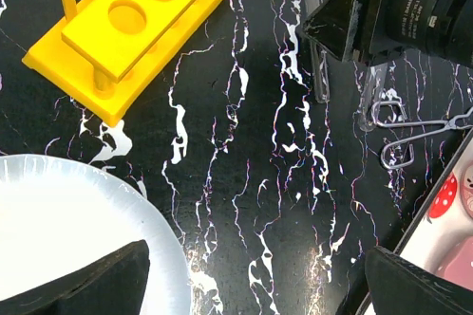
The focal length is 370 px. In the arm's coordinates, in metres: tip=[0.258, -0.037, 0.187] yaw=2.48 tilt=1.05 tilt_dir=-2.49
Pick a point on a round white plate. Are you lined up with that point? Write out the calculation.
Round white plate: pixel (39, 216)
Going straight down, the gripper lands at: (185, 252)
Error right in the image: about -0.099 m
Error up in the image: about 0.023 m
Image right, in the arm's axes = (cos(yaw), sin(yaw)) = (cos(2.48), sin(2.48)) = (-0.789, 0.614)
Image up, in the arm's axes = (-sin(yaw), cos(yaw)) = (-0.614, -0.789)
Move = error right * image right + error up * image up = -0.099 * (-0.789, 0.614) + 0.023 * (-0.614, -0.789) = (0.064, -0.079) m
Target = tip + move = (0.258, -0.037) + (0.064, -0.079) = (0.322, -0.116) m
Length of the move = sqrt(0.064^2 + (-0.079)^2) = 0.102 m
Lined up (within 0.02 m)? 0.102 >= 0.02, so no
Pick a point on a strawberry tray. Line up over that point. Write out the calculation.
Strawberry tray: pixel (443, 223)
Going straight down, the gripper lands at: (185, 252)
Error right in the image: about 0.312 m
Error up in the image: about 0.036 m
Image right, in the arm's axes = (cos(yaw), sin(yaw)) = (cos(2.48), sin(2.48)) = (-0.789, 0.614)
Image up, in the arm's axes = (-sin(yaw), cos(yaw)) = (-0.614, -0.789)
Move = error right * image right + error up * image up = 0.312 * (-0.789, 0.614) + 0.036 * (-0.614, -0.789) = (-0.268, 0.163) m
Target = tip + move = (0.258, -0.037) + (-0.268, 0.163) = (-0.010, 0.126) m
Length of the move = sqrt((-0.268)^2 + 0.163^2) = 0.314 m
Lined up before moving (within 0.02 m)? 0.314 >= 0.02, so no
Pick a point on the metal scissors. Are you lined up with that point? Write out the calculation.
Metal scissors: pixel (448, 125)
Going straight down, the gripper lands at: (185, 252)
Error right in the image: about 0.327 m
Error up in the image: about 0.158 m
Image right, in the arm's axes = (cos(yaw), sin(yaw)) = (cos(2.48), sin(2.48)) = (-0.789, 0.614)
Image up, in the arm's axes = (-sin(yaw), cos(yaw)) = (-0.614, -0.789)
Move = error right * image right + error up * image up = 0.327 * (-0.789, 0.614) + 0.158 * (-0.614, -0.789) = (-0.355, 0.076) m
Target = tip + move = (0.258, -0.037) + (-0.355, 0.076) = (-0.097, 0.039) m
Length of the move = sqrt((-0.355)^2 + 0.076^2) = 0.363 m
Lined up (within 0.02 m)? 0.363 >= 0.02, so no
